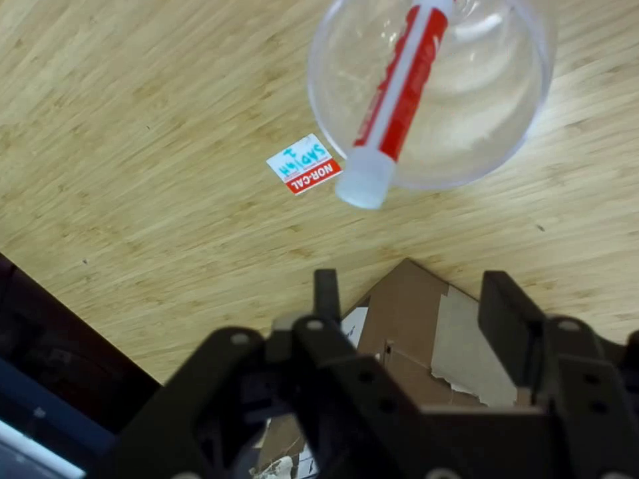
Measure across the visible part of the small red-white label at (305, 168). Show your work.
Actual size ≈ 3.8 cm
Endpoints: (291, 145), (316, 185)
Apparent size = sqrt((316 - 291)^2 + (185 - 145)^2) = 47 px
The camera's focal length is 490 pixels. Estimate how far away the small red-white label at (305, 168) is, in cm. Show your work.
Depth = focal length * actual size / apparent size = 490 * 3.8 / 47 = 39.6 cm
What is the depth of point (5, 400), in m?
0.701
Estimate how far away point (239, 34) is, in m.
0.316
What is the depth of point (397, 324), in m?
0.363
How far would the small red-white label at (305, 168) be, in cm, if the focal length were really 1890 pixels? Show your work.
Depth = focal length * actual size / apparent size = 1890 * 3.8 / 47 = 152.8 cm
